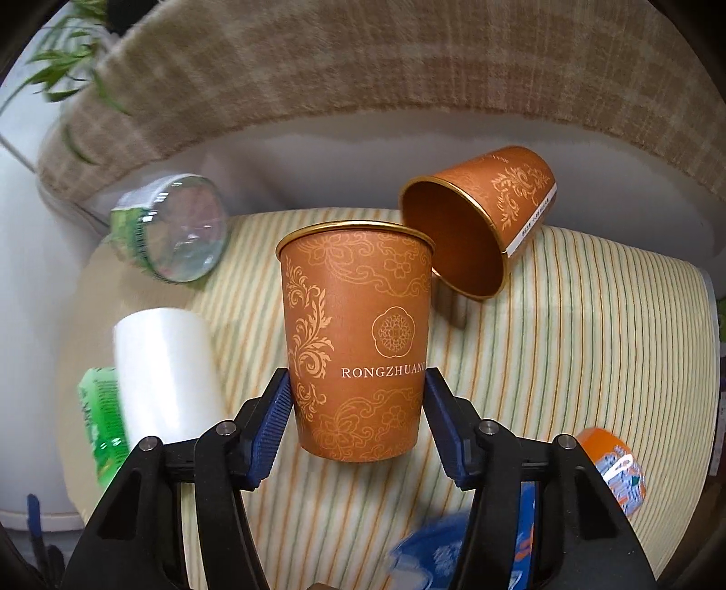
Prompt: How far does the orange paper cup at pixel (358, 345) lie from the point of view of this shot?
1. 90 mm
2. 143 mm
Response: 1

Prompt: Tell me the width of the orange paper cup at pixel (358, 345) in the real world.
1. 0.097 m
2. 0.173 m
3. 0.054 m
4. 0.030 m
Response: 3

